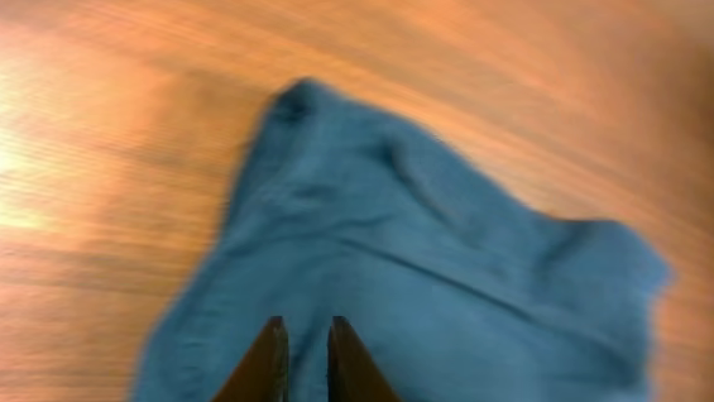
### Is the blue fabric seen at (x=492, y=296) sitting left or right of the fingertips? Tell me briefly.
The blue fabric? right.

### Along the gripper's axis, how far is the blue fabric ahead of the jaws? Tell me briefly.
Something like 170 mm.

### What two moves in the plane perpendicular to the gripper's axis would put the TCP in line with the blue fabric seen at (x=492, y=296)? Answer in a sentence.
Move 136 mm right and 134 mm down.

